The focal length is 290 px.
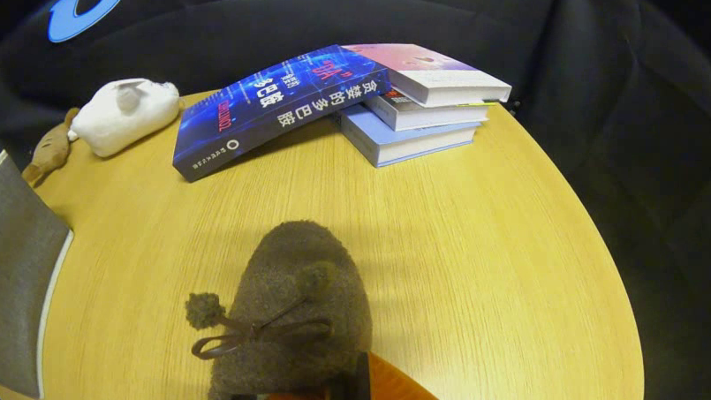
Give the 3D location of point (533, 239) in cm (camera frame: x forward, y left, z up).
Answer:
(25.1, -18.1, -3.9)

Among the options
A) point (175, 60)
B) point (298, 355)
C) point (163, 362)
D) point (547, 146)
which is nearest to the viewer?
point (298, 355)

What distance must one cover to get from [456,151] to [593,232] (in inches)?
8.34

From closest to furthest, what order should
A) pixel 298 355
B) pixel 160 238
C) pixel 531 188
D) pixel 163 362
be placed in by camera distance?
pixel 298 355 < pixel 163 362 < pixel 160 238 < pixel 531 188

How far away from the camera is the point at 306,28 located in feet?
1.63

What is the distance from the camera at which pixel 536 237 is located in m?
0.25

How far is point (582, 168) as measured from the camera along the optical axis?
547 millimetres

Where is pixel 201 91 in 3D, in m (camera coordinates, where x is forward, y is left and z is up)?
(0.563, 0.350, 0.305)

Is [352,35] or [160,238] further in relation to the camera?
[352,35]

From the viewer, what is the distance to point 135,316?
0.614ft

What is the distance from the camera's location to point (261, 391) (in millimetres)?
91

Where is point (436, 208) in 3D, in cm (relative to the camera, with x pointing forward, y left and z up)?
(27.6, -7.9, -0.8)

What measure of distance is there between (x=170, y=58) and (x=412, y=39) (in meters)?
0.53

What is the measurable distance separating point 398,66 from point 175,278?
36.1 cm

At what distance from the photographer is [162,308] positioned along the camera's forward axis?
0.643ft

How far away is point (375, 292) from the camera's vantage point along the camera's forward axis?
21.1 centimetres

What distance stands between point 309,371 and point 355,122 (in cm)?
28.9

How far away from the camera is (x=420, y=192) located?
29.2 cm

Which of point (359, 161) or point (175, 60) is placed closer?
point (359, 161)

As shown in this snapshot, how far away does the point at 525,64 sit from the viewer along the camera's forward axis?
600 mm

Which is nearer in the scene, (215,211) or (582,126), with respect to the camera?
(215,211)

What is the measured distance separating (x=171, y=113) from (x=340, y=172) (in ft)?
1.09

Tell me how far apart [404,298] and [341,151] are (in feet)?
0.68
